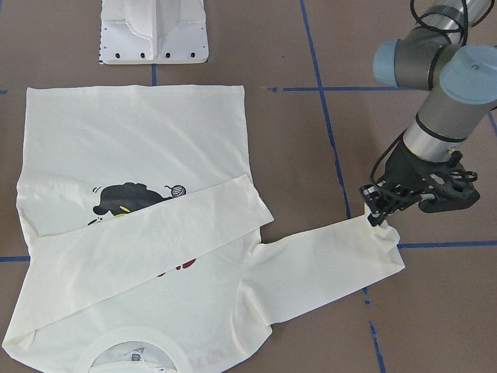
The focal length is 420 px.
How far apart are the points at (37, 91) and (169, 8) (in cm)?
36.0
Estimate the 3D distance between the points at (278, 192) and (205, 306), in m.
0.29
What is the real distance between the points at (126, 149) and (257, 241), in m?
0.34
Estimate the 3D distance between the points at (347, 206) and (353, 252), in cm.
10.1
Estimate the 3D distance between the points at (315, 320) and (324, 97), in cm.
53.0
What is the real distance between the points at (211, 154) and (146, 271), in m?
0.30
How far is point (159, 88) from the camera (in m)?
1.00
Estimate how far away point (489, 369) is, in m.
0.77
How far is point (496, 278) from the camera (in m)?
0.84
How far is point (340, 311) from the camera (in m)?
0.81
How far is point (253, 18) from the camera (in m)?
1.12
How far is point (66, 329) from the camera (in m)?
0.77
